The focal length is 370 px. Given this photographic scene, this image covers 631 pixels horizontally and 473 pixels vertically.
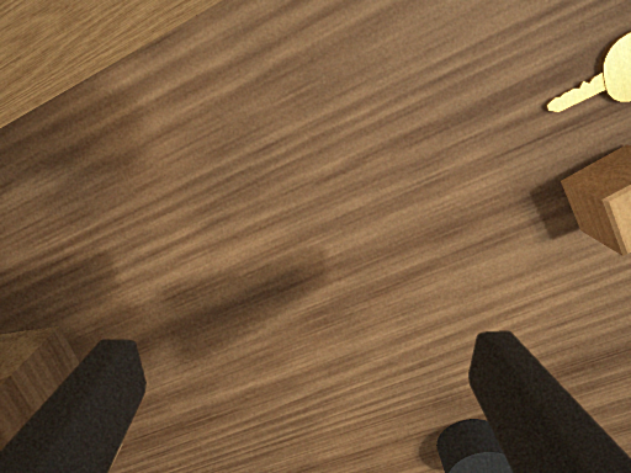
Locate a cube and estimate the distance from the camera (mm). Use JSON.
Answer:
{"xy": [604, 200], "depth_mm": 127}

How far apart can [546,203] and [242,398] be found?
0.171m

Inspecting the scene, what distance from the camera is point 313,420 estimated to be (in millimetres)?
204

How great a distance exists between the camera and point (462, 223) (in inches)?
6.18

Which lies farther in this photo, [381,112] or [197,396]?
[197,396]

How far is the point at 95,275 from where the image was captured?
0.167 meters

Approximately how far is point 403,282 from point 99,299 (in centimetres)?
13.9

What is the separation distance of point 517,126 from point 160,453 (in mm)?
244

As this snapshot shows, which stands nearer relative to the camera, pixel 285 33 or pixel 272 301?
pixel 285 33

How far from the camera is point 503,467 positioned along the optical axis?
0.623ft

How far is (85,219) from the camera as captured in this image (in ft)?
0.511

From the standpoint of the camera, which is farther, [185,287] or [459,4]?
[185,287]

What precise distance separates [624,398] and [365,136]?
19.7cm

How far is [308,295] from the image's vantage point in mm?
171

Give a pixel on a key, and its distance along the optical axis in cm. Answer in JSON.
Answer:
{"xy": [605, 79], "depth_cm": 13.2}

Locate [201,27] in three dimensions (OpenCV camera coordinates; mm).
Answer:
(-39, -71, 128)

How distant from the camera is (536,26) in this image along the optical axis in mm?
128

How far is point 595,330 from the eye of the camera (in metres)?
0.180

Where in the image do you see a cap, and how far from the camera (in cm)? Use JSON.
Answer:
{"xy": [471, 448], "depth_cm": 18.9}

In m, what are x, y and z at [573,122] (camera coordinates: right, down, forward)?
(0.097, -0.043, 0.141)
